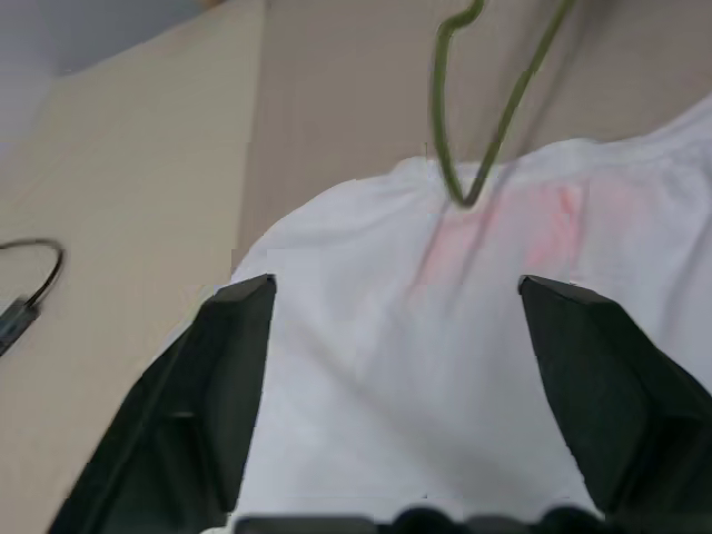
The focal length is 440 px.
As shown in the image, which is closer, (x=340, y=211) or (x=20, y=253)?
(x=340, y=211)

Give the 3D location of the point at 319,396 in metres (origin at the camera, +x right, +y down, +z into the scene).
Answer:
(-0.019, 0.069, 0.237)

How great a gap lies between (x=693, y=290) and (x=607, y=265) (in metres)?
0.037

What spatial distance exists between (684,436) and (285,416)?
20.1 cm

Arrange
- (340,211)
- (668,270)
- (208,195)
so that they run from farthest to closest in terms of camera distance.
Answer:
(208,195) > (340,211) > (668,270)

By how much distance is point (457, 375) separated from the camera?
0.219 meters

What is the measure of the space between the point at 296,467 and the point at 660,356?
19.0 centimetres

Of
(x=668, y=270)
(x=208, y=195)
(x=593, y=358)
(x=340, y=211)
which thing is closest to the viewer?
(x=593, y=358)

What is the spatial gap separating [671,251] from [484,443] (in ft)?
0.437

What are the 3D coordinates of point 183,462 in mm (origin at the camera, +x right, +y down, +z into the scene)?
(-25, 29, 64)

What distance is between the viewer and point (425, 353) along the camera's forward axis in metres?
0.231

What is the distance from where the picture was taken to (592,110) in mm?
290

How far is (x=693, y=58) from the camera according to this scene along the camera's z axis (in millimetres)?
283

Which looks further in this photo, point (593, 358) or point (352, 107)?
point (352, 107)

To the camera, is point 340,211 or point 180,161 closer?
point 340,211

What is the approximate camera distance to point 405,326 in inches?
9.53

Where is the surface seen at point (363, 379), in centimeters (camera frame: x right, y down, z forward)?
(0.5, 6.0, 23.5)

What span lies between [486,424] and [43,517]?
0.284 meters

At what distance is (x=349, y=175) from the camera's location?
1.136ft

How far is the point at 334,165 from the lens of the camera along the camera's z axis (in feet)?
1.180

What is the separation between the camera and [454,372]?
0.220 m

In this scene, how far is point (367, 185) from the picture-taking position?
1.012ft
